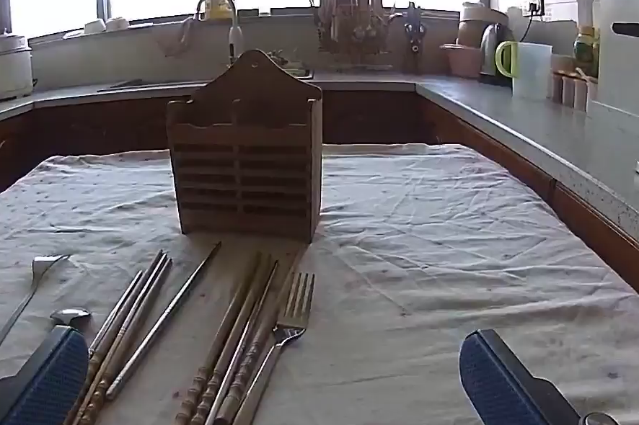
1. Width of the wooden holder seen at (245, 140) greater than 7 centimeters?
Yes.
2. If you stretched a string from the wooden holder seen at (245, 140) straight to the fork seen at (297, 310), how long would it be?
17.2 centimeters.
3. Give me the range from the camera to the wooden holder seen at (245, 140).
41.9 centimeters.
